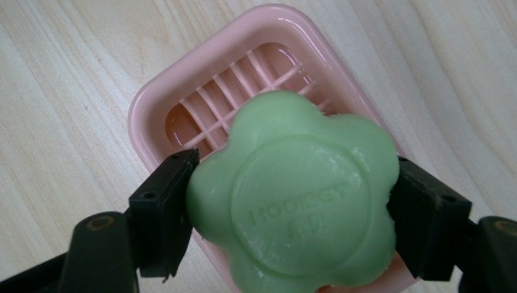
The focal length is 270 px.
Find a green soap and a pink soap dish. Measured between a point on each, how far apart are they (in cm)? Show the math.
Green soap: pixel (288, 193), depth ≈ 6.8 cm
Pink soap dish: pixel (270, 53), depth ≈ 11.2 cm
Offset in the image plane ≈ 5.1 cm
Depth offset = 11.2 − 6.8 = 4.4 cm
Straight-line distance = √(offset in the image plane² + depth offset²) = √(5.1² + 4.4²) = 6.7 cm
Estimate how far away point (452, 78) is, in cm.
12.9
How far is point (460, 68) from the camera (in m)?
0.129
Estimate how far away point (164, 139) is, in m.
0.108
